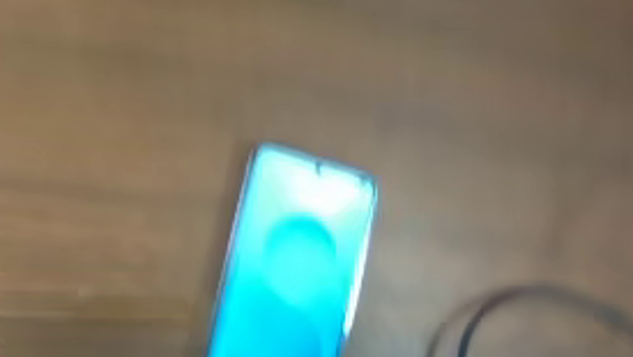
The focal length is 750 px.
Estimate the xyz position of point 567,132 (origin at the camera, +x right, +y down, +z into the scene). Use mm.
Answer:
(137, -25, 462)

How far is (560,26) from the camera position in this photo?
1.506 feet

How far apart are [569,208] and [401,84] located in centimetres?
13.5

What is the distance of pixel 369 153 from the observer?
387mm

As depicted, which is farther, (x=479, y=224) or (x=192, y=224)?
(x=479, y=224)

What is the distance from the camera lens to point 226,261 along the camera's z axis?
1.120ft

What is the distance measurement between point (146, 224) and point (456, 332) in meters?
0.19

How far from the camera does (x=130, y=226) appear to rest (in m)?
0.32

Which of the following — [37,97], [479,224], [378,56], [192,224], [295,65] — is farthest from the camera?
[479,224]

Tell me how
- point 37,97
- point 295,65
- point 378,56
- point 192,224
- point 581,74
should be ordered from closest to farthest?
point 37,97 < point 192,224 < point 295,65 < point 378,56 < point 581,74

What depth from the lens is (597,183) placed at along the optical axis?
475 mm

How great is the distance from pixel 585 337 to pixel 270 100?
0.24 metres

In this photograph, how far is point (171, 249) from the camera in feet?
1.08

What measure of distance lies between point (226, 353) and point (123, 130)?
0.367ft

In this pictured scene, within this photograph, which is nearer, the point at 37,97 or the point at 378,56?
the point at 37,97

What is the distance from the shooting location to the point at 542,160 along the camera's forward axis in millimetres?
451

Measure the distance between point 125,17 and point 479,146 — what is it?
0.674ft

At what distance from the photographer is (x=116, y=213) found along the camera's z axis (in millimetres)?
315

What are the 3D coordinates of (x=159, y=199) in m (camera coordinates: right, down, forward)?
(-0.070, 0.009, 0.326)

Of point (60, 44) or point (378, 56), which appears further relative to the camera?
point (378, 56)

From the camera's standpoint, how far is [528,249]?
1.461 ft

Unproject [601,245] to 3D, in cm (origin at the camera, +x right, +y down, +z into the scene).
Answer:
(16.1, 4.0, 47.7)

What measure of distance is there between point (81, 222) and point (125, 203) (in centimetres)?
2.1
